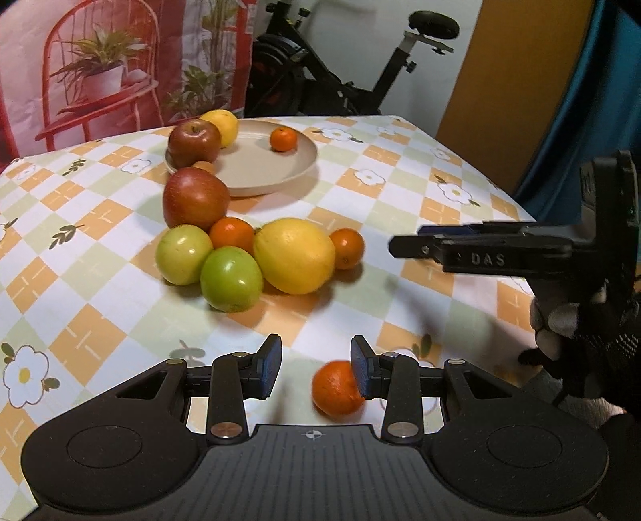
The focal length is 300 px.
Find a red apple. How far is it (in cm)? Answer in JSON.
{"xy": [194, 141], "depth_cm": 29.9}
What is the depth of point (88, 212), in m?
0.267
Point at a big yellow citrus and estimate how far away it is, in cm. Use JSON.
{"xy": [295, 255], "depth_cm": 20.7}
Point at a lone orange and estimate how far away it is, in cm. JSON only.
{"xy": [335, 391], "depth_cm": 16.1}
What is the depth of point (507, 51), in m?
0.532
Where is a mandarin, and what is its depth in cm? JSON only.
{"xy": [283, 138], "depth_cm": 37.6}
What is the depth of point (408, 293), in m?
0.262
